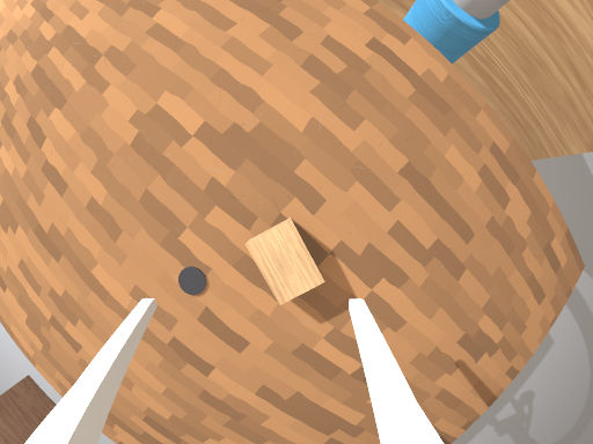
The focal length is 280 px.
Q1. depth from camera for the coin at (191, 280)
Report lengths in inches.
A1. 8.5 in

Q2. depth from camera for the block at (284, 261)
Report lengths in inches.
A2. 7.6 in

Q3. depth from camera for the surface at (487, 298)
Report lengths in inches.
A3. 9.2 in

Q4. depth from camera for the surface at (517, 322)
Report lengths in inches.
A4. 9.3 in

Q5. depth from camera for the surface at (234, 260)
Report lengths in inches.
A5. 8.6 in

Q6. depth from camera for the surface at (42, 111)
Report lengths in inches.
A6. 7.9 in

